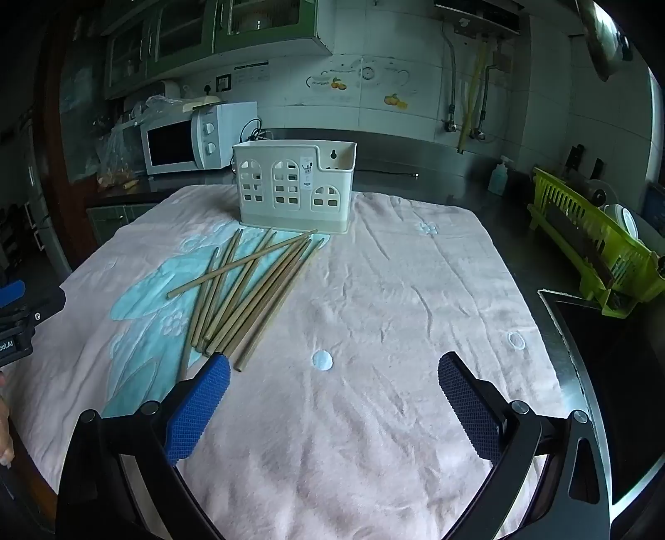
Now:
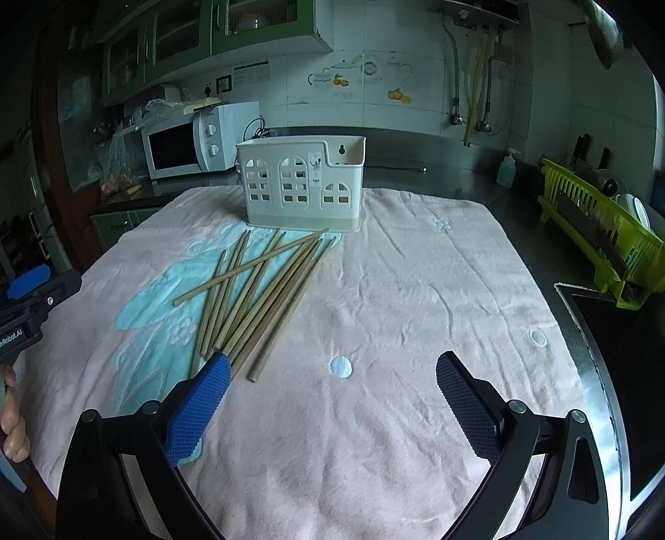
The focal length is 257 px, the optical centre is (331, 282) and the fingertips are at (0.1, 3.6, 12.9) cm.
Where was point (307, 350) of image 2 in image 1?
[291, 344]
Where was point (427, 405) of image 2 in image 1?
[403, 399]
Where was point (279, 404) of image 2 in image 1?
[264, 392]
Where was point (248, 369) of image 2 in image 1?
[236, 358]
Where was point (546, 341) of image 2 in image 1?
[525, 344]
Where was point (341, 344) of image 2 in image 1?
[323, 339]
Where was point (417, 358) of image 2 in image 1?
[395, 355]
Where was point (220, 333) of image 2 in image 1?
[210, 325]
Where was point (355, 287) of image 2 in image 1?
[339, 287]
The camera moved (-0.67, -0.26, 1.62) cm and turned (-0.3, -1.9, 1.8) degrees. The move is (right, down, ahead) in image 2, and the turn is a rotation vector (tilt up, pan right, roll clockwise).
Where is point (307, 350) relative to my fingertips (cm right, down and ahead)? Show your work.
Same point in image 1: (291, 344)
Lens distortion: small
With the camera's turn undone = (291, 344) rotated by (0.3, 1.9, -1.8) degrees = (302, 343)
Disparity in y = 343 - 350 = -7 px, too small to triangulate
Estimated depth ≈ 22.7 cm
Right of the camera ≈ -2.2 cm
Down from the camera ≈ 6.2 cm
Offset = (right, down, depth) - fingertips = (-2.2, 6.2, 22.7) - (0.1, 3.6, 12.9) = (-2.3, 2.6, 9.8) cm
If I closed now, would that point be between the fingertips? no
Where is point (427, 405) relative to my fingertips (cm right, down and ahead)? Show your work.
Same point in image 1: (403, 399)
Lens distortion: too large to triangulate
Estimated depth ≈ 18.0 cm
Right of the camera ≈ 7.8 cm
Down from the camera ≈ 10.0 cm
Offset = (right, down, depth) - fingertips = (7.8, 10.0, 18.0) - (0.1, 3.6, 12.9) = (7.7, 6.4, 5.1) cm
If I closed now, would that point be between the fingertips? no
